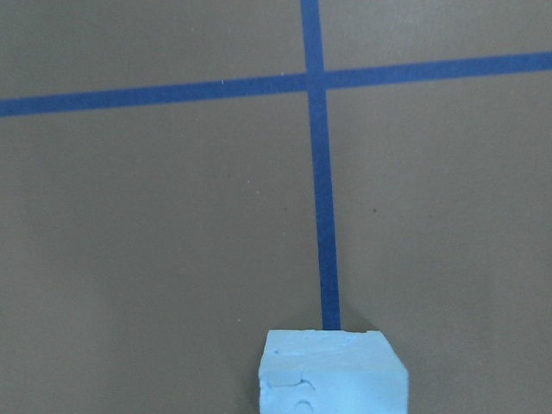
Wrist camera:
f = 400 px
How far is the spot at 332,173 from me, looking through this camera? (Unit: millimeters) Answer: 218 mm
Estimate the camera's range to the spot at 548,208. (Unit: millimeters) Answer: 212 mm
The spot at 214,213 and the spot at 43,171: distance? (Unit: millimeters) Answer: 101 mm
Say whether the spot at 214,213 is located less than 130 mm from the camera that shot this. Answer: no
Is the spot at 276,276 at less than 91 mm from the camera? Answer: no
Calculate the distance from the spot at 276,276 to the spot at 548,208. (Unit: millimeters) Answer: 151 mm
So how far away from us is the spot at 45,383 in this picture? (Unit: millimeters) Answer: 225 mm
